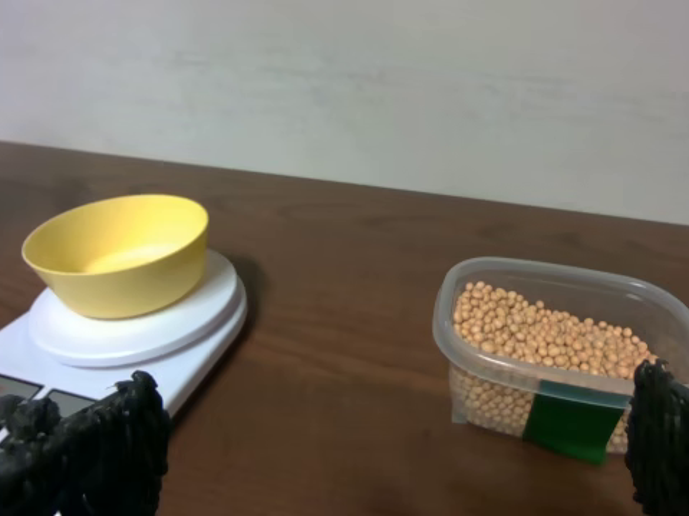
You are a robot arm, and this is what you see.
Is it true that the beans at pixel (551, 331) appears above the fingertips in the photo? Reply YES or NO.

YES.

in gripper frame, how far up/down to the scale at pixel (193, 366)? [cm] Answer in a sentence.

In the end effector's frame, the vertical correction needed to align with the scale at pixel (193, 366) is 12.3 cm down.

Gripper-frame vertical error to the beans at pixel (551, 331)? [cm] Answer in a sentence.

The TCP, moving up or down in the gripper frame to center on the beans at pixel (551, 331), needs to go 10.1 cm down.

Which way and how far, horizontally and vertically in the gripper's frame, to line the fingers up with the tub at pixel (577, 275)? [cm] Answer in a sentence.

In the end effector's frame, pointing the fingers straight at the tub at pixel (577, 275) calls for a shift of 13.4 cm to the right and 8.0 cm down.

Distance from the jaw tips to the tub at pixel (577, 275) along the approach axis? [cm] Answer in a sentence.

The approach depth from the fingertips to the tub at pixel (577, 275) is about 22.6 cm.

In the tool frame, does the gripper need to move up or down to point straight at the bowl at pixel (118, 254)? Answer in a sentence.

In the tool frame, the vertical direction toward the bowl at pixel (118, 254) is down.

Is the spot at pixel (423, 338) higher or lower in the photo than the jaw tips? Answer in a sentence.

In the photo, the spot at pixel (423, 338) appears higher than the jaw tips.

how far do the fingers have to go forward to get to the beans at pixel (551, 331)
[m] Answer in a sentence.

For the fingertips to be even with the beans at pixel (551, 331), the arm must advance 0.186 m.

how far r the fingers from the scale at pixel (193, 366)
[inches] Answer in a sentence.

The Euclidean distance from the gripper fingertips to the scale at pixel (193, 366) is 9.9 in.

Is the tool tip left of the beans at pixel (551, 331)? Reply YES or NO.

YES

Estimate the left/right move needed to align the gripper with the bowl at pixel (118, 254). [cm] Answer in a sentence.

In the left-right direction, the bowl at pixel (118, 254) is displaced from the claw by 22.0 cm to the left.

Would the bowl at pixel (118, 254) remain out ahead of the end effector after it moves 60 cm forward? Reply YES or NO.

NO

